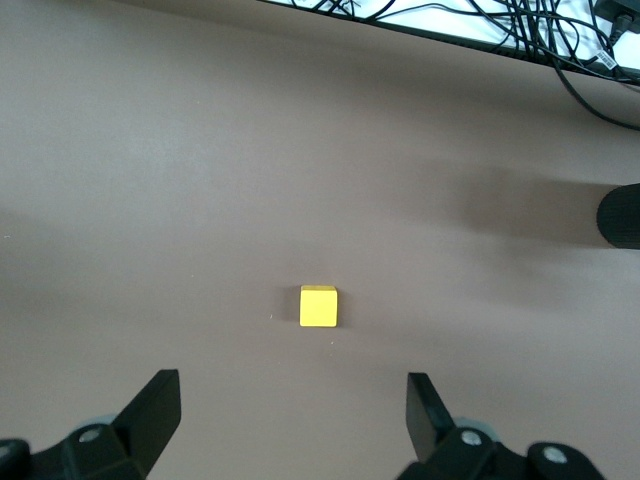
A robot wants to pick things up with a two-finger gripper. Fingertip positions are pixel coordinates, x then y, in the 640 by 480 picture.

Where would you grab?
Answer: [[295, 304], [342, 304]]

